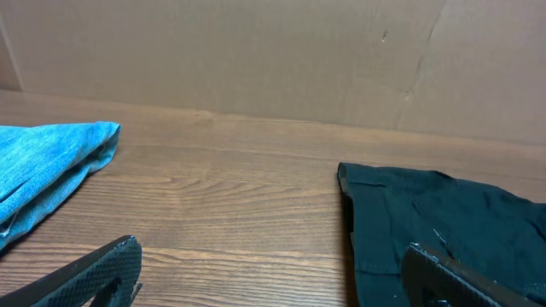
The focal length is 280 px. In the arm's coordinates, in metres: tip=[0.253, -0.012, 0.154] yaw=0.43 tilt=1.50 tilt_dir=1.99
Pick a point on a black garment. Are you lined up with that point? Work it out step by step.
Black garment: at (410, 205)
Going straight down, the gripper lands: below the picture
Error right in the picture ≈ 0.200 m
Error up in the picture ≈ 0.213 m
Picture right, in the arm's axes = (cos(yaw), sin(yaw)) = (cos(0.43), sin(0.43)) = (0.909, 0.417)
Picture up, in the arm's axes = (-sin(yaw), cos(yaw)) = (-0.417, 0.909)
Move = error right × picture right + error up × picture up = 0.200 × (0.909, 0.417) + 0.213 × (-0.417, 0.909) = (0.093, 0.277) m
Target = tip + move = (0.253, -0.012) + (0.093, 0.277) = (0.346, 0.265) m
Distance to move = √(0.093² + 0.277²) = 0.292 m
Lined up (within 0.02 m)? 0.292 ≥ 0.02, so no
